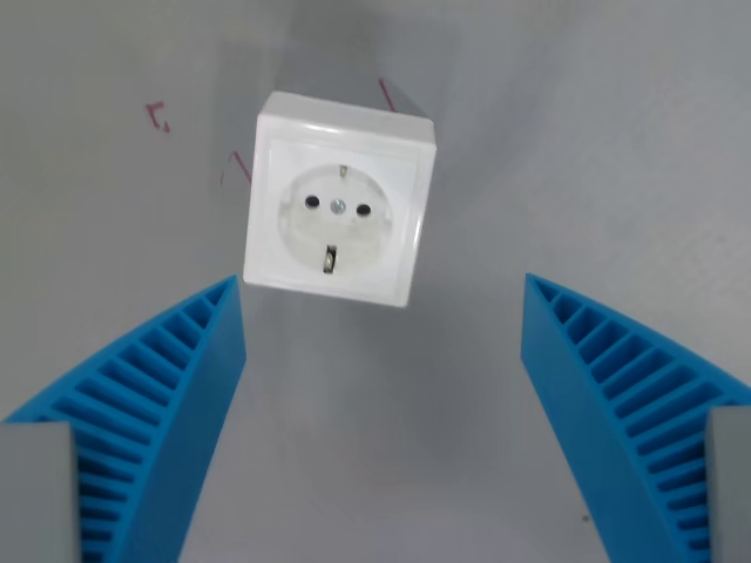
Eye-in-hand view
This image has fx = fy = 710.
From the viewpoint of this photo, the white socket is 24.3 cm away.
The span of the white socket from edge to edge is 5.9 cm.
